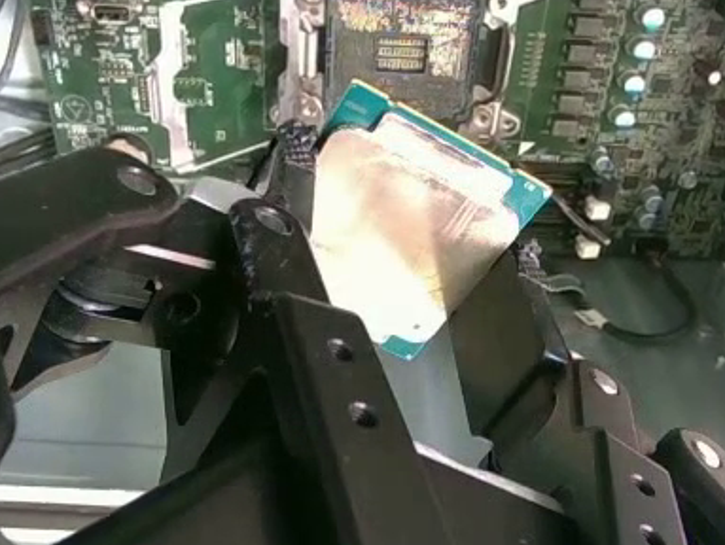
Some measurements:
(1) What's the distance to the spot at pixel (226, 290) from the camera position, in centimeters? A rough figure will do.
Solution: 11
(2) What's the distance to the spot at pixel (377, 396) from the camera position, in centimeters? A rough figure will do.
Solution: 8
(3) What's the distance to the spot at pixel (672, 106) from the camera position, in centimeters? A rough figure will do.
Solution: 31
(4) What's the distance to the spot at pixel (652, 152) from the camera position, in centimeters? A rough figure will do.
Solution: 32
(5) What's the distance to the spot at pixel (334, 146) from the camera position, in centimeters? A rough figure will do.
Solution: 14
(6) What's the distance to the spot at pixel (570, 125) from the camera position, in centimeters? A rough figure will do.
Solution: 31
